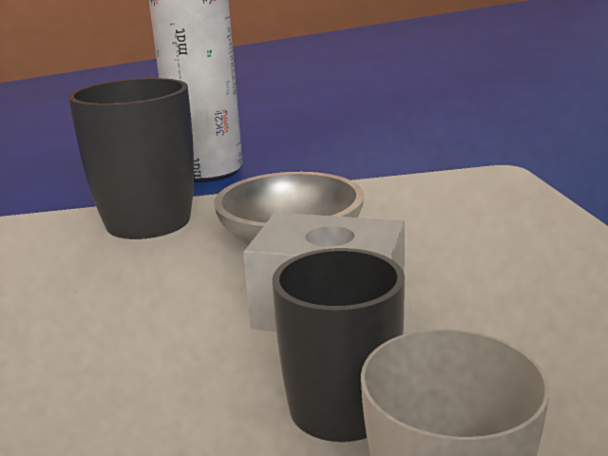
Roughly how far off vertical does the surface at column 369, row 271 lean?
about 0 deg
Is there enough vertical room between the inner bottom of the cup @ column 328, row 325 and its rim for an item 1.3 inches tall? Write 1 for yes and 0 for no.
1
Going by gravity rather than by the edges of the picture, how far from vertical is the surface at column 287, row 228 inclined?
about 90 deg
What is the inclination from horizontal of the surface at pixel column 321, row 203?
about 48 deg
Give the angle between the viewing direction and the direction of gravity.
about 66 deg
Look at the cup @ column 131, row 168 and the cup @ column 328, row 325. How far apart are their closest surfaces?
about 6.4 inches
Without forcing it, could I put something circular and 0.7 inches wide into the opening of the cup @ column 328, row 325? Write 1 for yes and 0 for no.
1
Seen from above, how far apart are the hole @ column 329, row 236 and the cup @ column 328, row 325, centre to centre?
about 2.7 inches
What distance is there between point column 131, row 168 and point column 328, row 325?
about 8.1 inches
